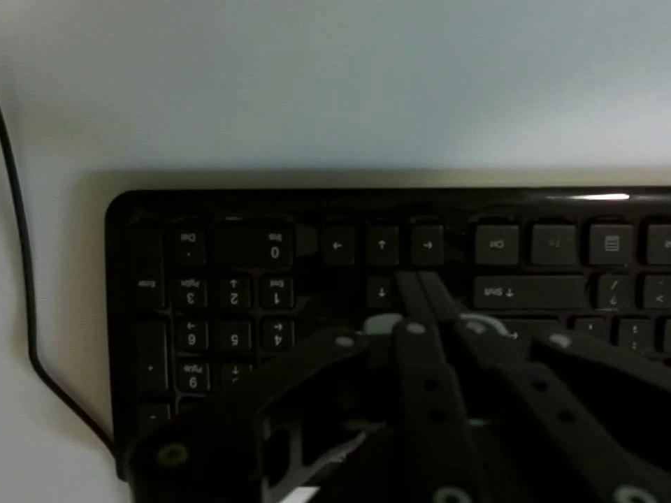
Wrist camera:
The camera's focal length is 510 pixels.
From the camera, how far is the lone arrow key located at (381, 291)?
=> 22.2 centimetres
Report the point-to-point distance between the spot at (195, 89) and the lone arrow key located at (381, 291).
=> 12.1 centimetres
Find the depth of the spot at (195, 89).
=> 22.5 centimetres
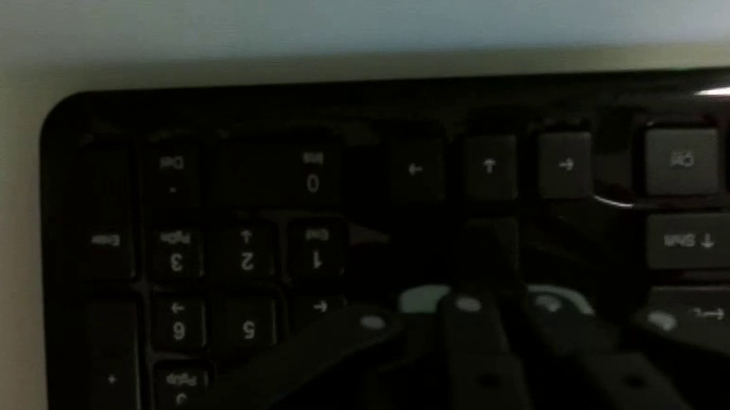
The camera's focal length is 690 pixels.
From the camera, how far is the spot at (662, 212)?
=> 18.1 centimetres
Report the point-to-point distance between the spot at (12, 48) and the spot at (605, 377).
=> 18.1 centimetres
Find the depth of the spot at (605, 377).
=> 9.9 centimetres
